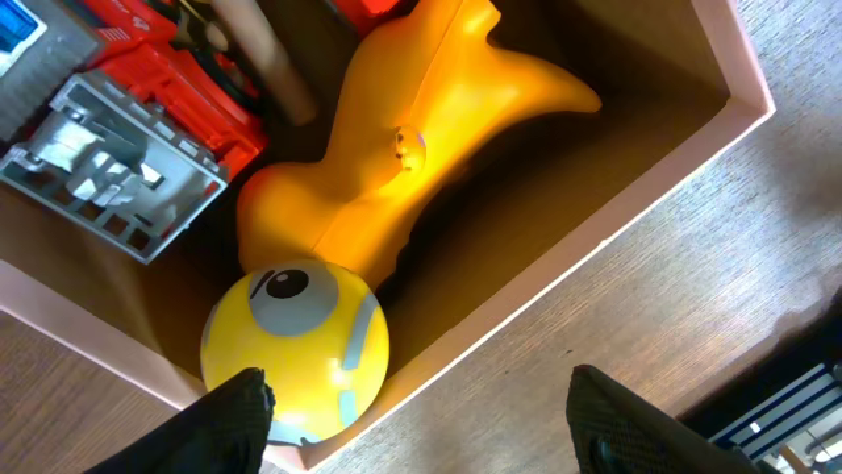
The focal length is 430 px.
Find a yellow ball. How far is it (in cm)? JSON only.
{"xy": [296, 323], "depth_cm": 12.6}
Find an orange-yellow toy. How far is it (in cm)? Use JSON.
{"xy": [437, 90], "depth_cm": 14.0}
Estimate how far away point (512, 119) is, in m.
0.15
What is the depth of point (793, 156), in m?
0.24
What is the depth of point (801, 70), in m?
0.22
